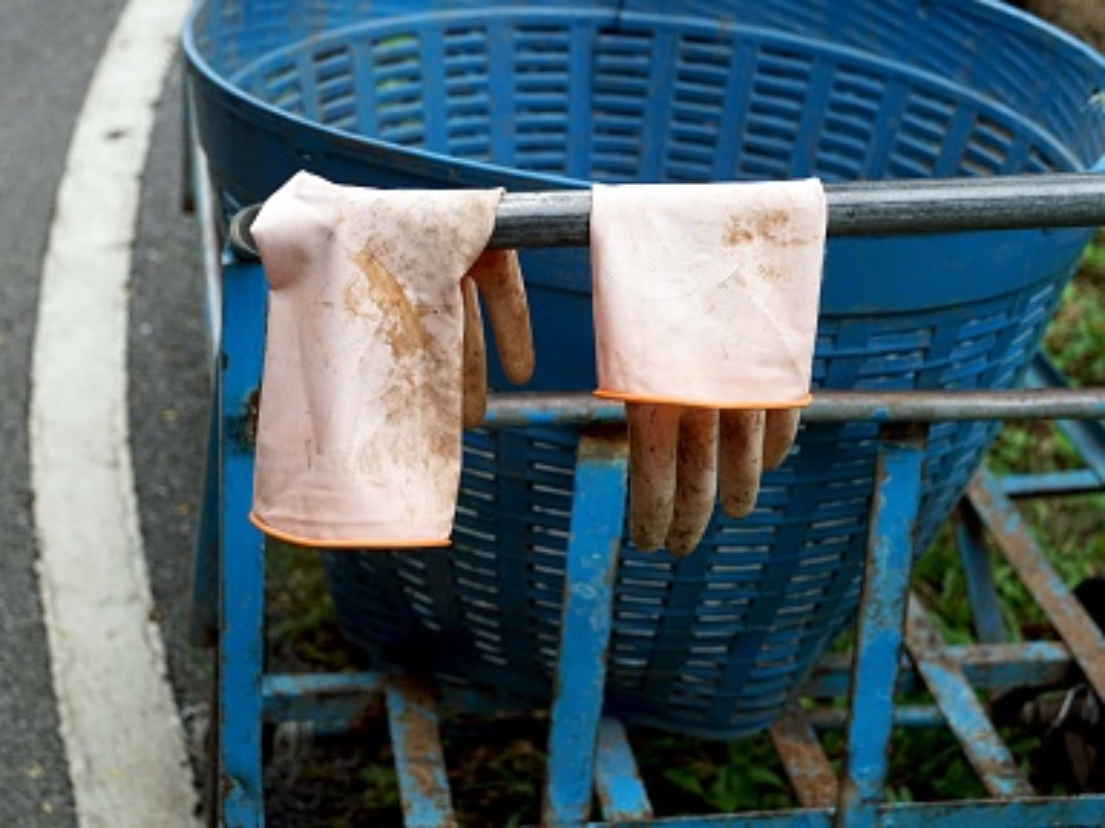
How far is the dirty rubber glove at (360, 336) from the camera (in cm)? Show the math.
Opposite edges: (374, 188), (342, 547)
Real span ≈ 29.8 cm
Span in pixels = √((374 − 342)² + (547 − 188)²) = 360 px
Focal length ≈ 2010 px
Depth = focal length × real span ÷ span in pixels = 2010 × 29.8 ÷ 360 = 166.4 cm
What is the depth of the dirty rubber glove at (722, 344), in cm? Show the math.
Opposite edges: (668, 185), (682, 557)
Real span ≈ 30.4 cm
Span in pixels = √((682 − 668)² + (557 − 185)²) = 372 px
Depth = focal length × real span ÷ span in pixels = 2010 × 30.4 ÷ 372 = 164.3 cm
